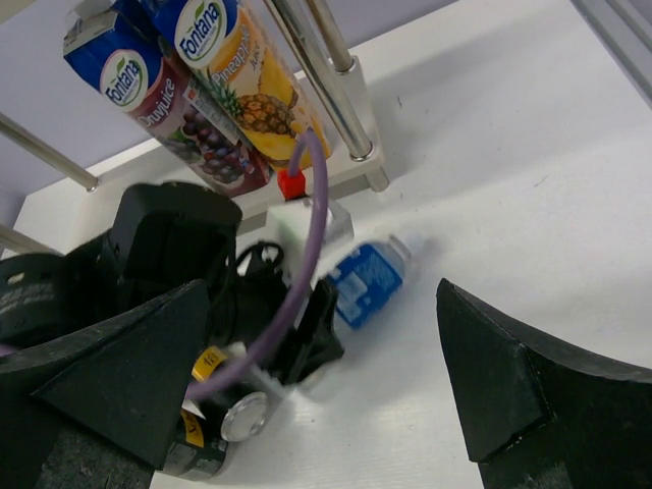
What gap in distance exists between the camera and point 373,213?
48.6 centimetres

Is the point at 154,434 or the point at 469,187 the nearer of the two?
the point at 154,434

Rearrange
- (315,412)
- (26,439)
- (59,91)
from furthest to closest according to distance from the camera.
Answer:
(59,91) → (315,412) → (26,439)

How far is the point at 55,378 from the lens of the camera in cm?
7.0

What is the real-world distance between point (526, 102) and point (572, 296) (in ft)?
0.803

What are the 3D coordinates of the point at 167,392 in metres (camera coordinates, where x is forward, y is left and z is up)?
(0.116, 0.048, -0.044)

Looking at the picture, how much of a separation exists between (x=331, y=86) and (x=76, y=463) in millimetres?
349

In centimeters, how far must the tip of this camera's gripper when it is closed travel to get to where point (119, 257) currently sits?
15.0

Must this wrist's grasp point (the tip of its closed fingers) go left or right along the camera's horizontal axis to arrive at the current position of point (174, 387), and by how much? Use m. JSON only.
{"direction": "left", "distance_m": 0.043}

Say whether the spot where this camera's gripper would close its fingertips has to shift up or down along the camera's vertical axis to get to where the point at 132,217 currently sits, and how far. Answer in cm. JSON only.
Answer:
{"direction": "up", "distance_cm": 3.3}

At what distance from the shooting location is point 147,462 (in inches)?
4.08

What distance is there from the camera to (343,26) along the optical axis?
0.641 m

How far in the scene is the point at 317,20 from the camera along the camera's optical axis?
0.468 meters

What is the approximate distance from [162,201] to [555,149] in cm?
40.0

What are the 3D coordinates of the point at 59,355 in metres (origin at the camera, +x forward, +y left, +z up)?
(0.078, 0.054, -0.022)

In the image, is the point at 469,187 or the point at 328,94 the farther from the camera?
the point at 469,187

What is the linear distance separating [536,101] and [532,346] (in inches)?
18.43

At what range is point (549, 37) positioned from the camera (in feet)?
1.650

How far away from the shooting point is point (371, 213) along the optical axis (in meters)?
0.488

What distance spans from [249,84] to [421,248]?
242mm

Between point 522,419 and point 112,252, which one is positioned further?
point 112,252

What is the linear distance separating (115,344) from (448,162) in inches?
17.55

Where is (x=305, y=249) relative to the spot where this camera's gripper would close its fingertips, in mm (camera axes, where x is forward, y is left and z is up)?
(136, 15, 14)

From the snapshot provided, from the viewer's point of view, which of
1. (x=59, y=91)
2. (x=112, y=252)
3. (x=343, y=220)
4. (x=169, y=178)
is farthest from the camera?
(x=59, y=91)

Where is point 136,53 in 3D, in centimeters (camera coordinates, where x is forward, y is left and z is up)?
(33.0, 16.5, 15.7)

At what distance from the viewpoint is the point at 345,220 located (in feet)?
0.993

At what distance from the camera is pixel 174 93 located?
36.7 cm
